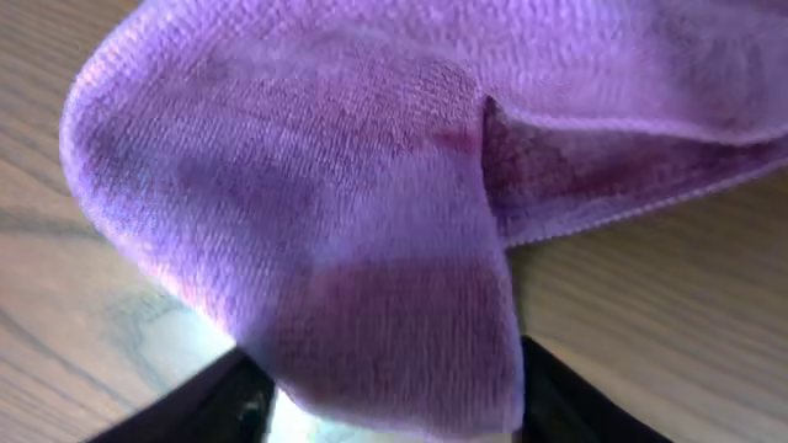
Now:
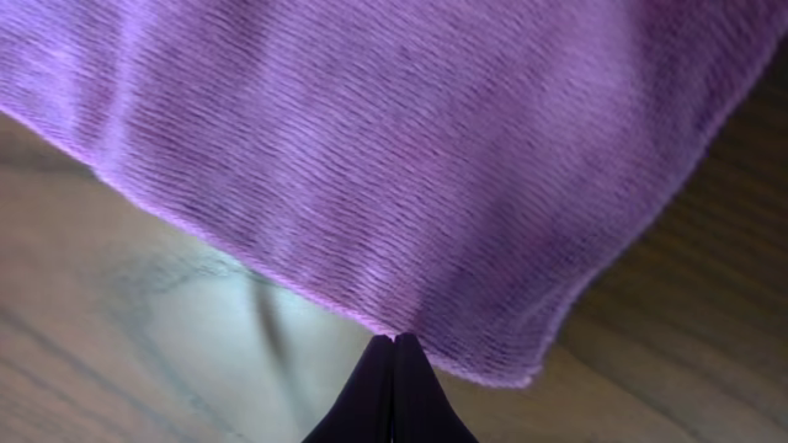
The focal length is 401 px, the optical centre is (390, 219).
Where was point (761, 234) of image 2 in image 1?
[584, 258]
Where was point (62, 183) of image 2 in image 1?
[73, 243]
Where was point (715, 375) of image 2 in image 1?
[567, 369]
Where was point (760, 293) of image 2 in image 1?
[590, 303]
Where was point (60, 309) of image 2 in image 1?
[78, 337]
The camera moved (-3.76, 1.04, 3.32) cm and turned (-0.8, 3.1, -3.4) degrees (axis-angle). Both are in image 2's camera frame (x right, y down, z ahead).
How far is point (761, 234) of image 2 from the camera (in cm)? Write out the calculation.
Same point in image 1: (584, 258)
Lens distortion: small
With the camera's turn undone = (584, 258) rotated by (0.8, -3.1, 3.4) degrees = (555, 262)
Shift in x = 555 - 761 = -206 px
Pixels from centre = 555 - 390 = 165 px
Depth = (focal length * move right - pixels from centre * move ahead) / shift = (401 * (-3.76) - 165 * 3.32) / (-206) = (-1507.76 - 547.8) / (-206) = -2055.56 / (-206) = 10.0 cm
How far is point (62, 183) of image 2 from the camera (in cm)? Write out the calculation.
Same point in image 1: (73, 243)
Lens distortion: small
With the camera's turn undone = (73, 243) rotated by (0.8, -3.1, 3.4) degrees = (36, 218)
Shift in y = 218 - 183 = 35 px
Pixels from centre = 218 - 219 = -1 px
Depth = (focal length * move down - pixels from centre * move ahead) / shift = (401 * 1.04 - (-1) * 3.32) / 35 = (417.04 - (-3.32)) / 35 = 420.36 / 35 = 12.0 cm
